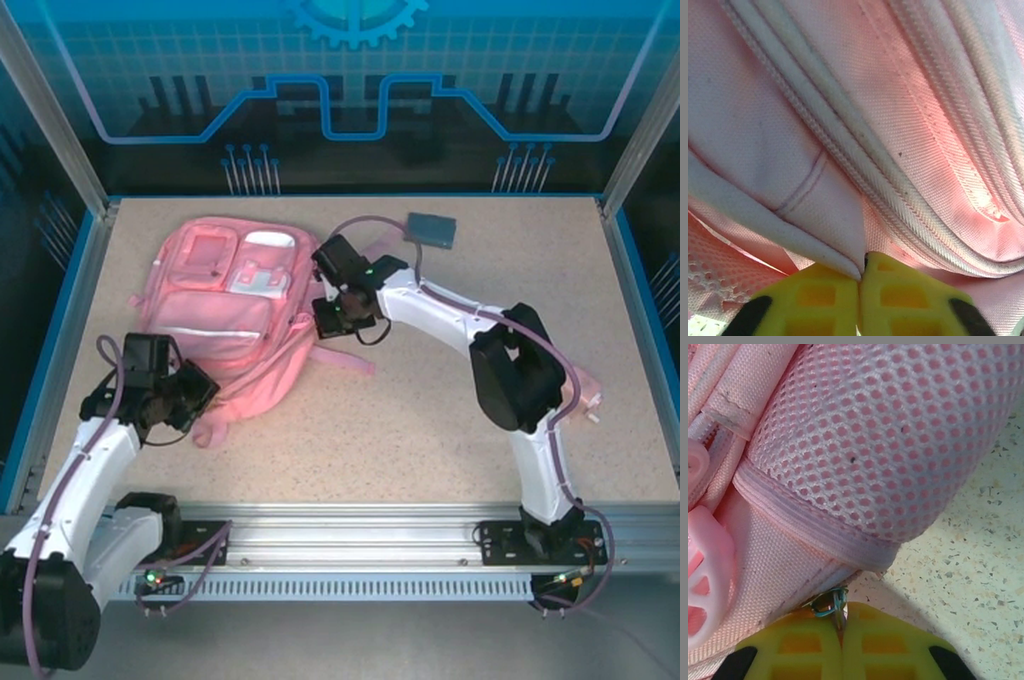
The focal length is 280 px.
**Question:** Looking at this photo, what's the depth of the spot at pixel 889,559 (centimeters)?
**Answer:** 7.3 cm

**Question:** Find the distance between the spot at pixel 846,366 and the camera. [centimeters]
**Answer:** 6.5 cm

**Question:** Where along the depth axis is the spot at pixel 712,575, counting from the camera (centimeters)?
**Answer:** 6.7 cm

